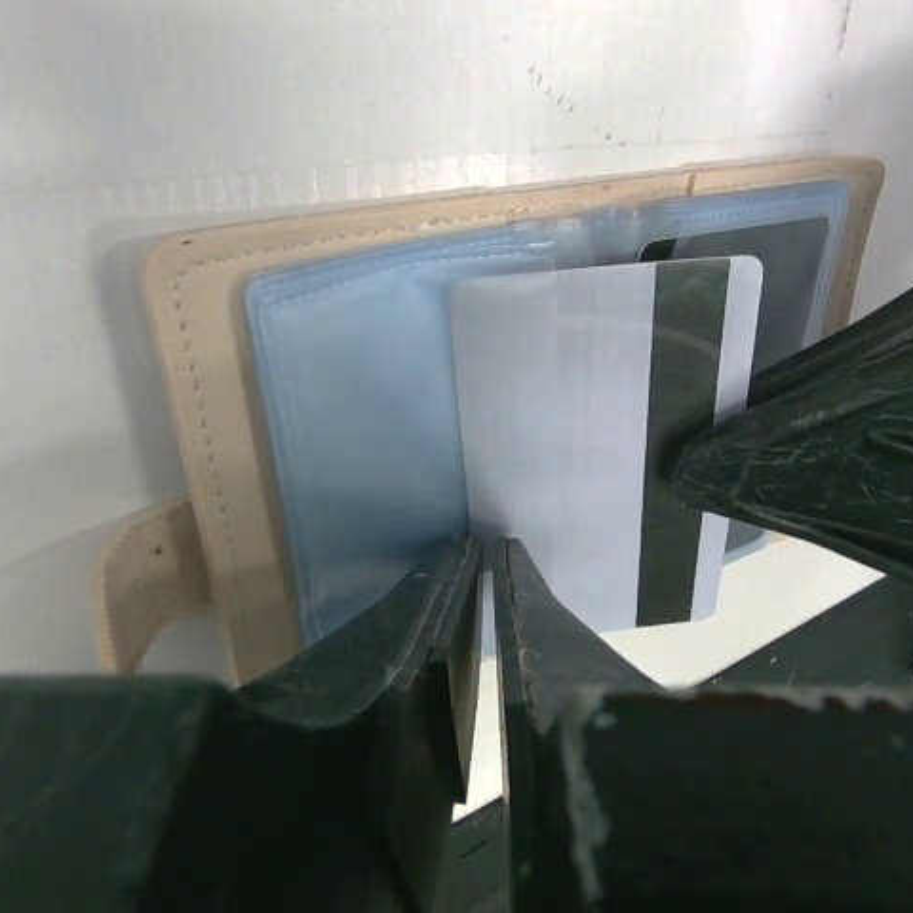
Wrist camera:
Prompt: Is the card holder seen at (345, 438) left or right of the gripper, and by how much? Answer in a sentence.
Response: The arm's lateral step to align the jaws with the card holder seen at (345, 438) is 2.2 cm left.

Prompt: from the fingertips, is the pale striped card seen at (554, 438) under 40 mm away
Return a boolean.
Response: true

